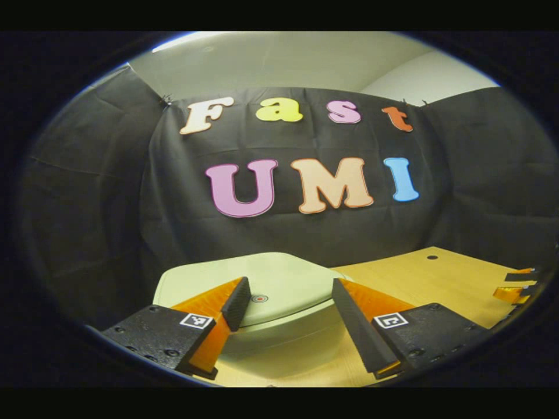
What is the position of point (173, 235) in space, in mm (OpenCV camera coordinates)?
(-495, 133, 737)

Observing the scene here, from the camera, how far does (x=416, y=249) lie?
2.475ft

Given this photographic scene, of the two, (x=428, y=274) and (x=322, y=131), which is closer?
(x=428, y=274)

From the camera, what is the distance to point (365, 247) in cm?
76.1

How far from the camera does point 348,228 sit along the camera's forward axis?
75.4 centimetres

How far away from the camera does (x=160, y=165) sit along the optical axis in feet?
2.433

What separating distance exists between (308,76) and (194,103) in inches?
56.96

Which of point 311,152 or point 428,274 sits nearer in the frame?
point 428,274

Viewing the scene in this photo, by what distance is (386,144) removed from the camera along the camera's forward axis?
748 millimetres

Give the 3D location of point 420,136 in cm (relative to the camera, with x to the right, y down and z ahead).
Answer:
(78.6, -48.0, 72.1)

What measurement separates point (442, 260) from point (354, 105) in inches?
38.10

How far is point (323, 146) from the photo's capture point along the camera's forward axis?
2.490ft

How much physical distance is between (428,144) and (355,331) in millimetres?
1139

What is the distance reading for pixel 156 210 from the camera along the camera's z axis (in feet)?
2.399

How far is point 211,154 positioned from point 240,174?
186mm

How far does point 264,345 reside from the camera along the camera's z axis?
0.114 meters

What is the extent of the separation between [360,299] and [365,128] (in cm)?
92.1

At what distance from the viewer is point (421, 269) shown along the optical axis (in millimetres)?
522

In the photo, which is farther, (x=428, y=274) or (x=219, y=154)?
(x=219, y=154)

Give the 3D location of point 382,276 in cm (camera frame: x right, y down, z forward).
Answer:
(39.0, 29.4, 57.5)

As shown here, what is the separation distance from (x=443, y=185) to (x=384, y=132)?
465 millimetres
